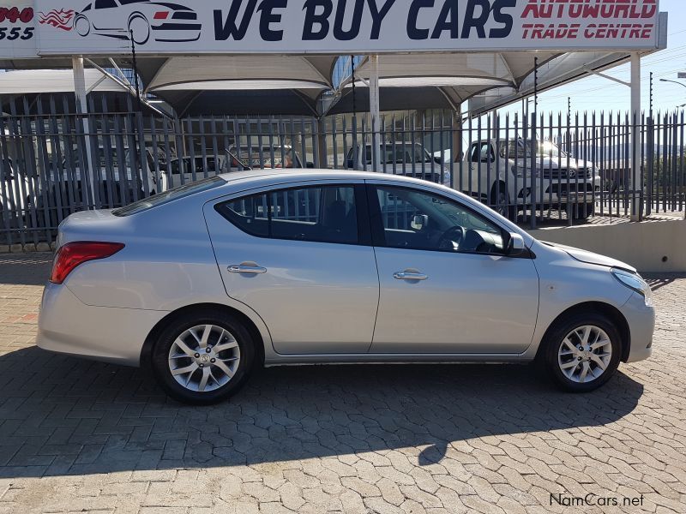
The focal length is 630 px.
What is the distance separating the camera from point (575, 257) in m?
4.73

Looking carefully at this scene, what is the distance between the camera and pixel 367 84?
48.1 feet

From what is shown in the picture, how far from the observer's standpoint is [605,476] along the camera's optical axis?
3.60 metres

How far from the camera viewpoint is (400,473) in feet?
11.6

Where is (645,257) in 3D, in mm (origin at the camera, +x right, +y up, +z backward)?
(5001, -7, -10375)

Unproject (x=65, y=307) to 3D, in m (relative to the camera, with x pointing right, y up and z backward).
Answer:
(-1.78, -0.33, -4.02)

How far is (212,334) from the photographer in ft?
13.8

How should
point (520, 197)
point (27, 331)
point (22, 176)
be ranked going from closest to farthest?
point (27, 331)
point (22, 176)
point (520, 197)

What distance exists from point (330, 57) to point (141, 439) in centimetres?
1185

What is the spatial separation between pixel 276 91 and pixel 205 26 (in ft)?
35.3

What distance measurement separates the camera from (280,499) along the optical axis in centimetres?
325

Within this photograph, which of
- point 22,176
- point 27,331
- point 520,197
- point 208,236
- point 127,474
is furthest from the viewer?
point 520,197

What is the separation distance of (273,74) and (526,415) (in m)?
12.6

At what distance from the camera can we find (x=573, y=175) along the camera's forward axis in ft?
34.8

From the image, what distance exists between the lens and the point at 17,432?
3877 mm

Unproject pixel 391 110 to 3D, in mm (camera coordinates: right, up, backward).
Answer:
(1623, 4897, -21000)

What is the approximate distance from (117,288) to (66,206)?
6.07 m

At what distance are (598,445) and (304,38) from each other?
7720 mm

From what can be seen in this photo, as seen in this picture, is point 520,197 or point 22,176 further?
point 520,197

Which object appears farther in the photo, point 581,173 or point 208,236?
point 581,173

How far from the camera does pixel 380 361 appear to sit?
4.50 meters

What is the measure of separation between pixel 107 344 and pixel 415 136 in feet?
22.7

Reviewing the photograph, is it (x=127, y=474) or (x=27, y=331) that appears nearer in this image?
(x=127, y=474)
